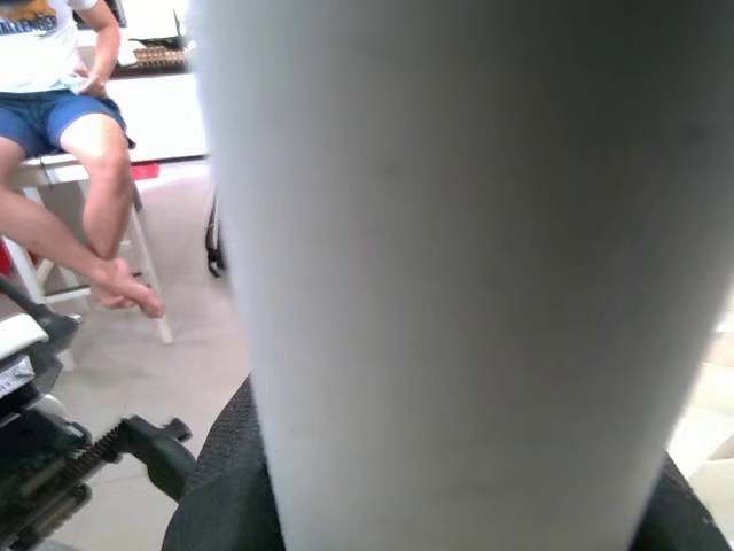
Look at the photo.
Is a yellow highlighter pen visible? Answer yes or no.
No
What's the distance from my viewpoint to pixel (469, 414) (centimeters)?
About 5.3 cm
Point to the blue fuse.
Not in frame
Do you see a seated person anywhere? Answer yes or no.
Yes
